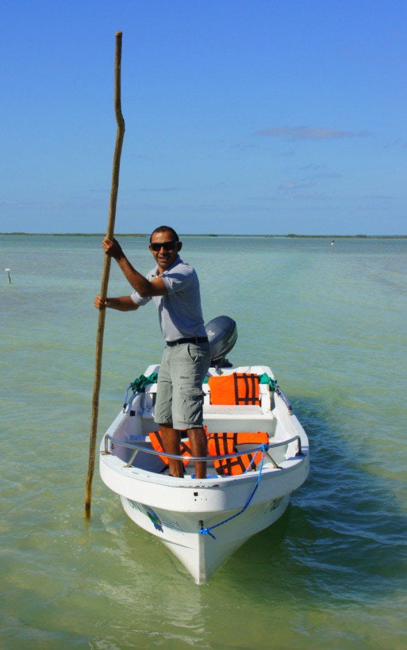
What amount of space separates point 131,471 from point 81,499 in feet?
6.26

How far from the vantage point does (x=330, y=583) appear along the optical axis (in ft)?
16.2

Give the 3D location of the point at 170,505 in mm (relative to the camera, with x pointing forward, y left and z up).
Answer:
(4301, 235, -1280)

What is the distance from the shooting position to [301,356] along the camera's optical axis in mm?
13078

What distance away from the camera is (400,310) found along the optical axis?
20281mm

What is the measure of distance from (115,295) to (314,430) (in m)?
16.5

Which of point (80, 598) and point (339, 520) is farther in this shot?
point (339, 520)

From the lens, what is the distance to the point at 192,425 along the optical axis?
4.74m

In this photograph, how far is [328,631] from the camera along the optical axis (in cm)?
436

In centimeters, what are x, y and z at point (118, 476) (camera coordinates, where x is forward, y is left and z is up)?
(473, 66, -118)

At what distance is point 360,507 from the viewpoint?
243 inches

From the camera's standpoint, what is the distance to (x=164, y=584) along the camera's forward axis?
192 inches

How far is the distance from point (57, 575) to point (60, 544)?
1.62 feet

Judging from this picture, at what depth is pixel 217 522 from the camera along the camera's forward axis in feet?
14.5

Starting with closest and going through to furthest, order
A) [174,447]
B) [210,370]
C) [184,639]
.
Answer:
1. [184,639]
2. [174,447]
3. [210,370]

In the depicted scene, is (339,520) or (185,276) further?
(339,520)

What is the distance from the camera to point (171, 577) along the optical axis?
4.95m

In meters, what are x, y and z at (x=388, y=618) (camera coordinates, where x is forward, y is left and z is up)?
(4.48, -1.37, -2.16)

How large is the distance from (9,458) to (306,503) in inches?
136

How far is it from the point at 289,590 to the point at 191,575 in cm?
79

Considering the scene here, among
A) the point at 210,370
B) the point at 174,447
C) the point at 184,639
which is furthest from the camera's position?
the point at 210,370

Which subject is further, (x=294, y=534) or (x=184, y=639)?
(x=294, y=534)

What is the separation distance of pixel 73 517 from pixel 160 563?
3.99 feet
